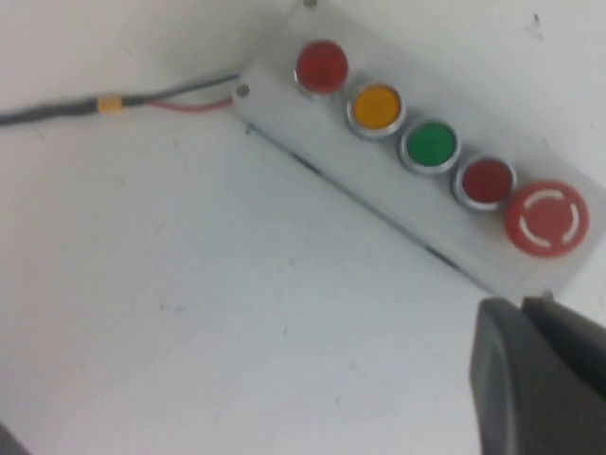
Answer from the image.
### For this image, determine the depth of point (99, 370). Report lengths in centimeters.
approximately 36.9 cm

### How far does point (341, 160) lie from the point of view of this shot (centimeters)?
approximately 30.1 cm

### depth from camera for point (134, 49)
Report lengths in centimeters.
approximately 37.9 cm

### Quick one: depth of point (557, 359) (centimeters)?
approximately 7.6 cm

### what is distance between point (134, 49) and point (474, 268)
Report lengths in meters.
approximately 0.256 m

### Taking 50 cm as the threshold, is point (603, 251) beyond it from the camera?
no

